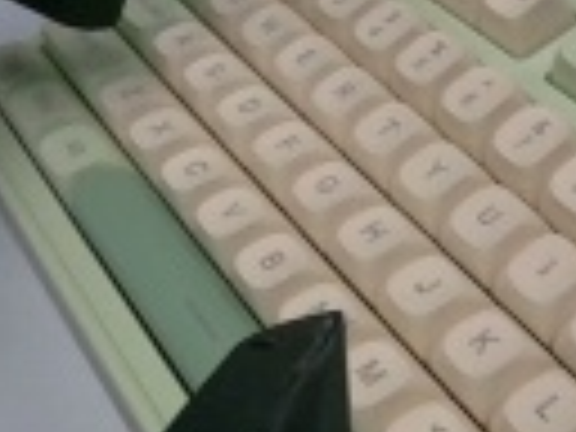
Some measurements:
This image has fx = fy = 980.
> Range to the keyboard at (492, 227)? (in mm) No need to be exact. Digits only.
190
> Range to the surface at (438, 87)? (in mm) No need to be exact. Digits only.
223
> Range to the surface at (420, 348)? (in mm) No need to be exact. Digits only.
181
